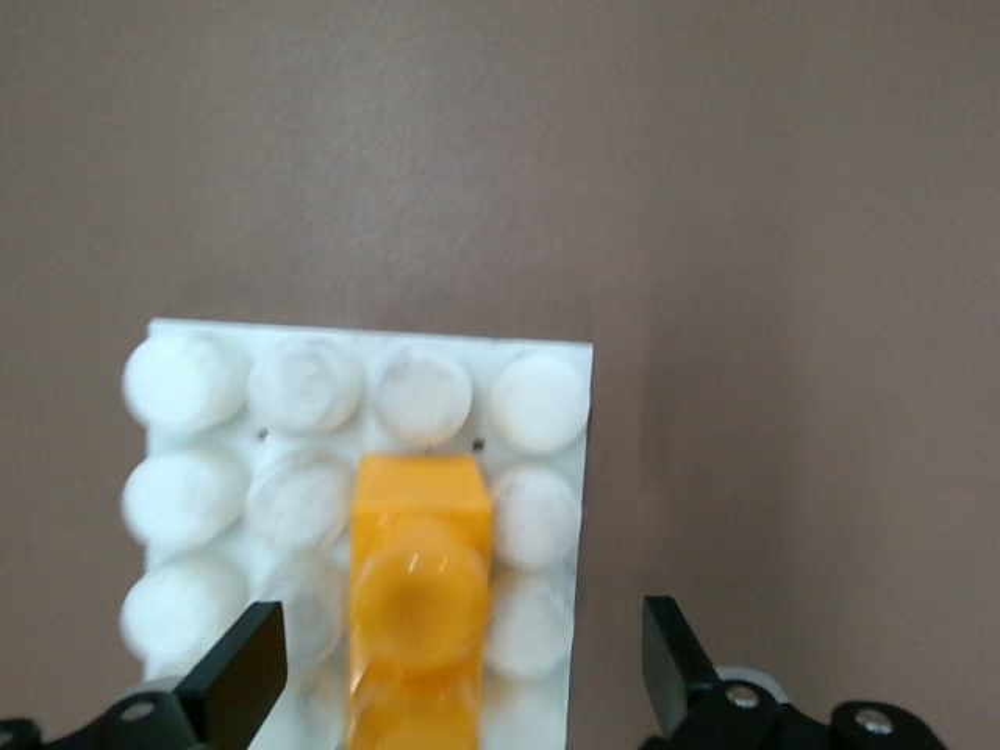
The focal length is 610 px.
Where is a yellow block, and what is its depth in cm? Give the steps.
Pixel: (414, 594)
Endpoints: (350, 601), (491, 604)
Span in the image = sqrt((491 - 350)^2 + (604 - 601)^2) = 141 px
Physical span: about 2.8 cm
Distance from the camera = focal length * physical span / span in the image = 610 * 2.8 / 141 = 12.1 cm
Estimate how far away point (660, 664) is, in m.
0.130
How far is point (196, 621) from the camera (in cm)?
15.6
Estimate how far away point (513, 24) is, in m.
0.172
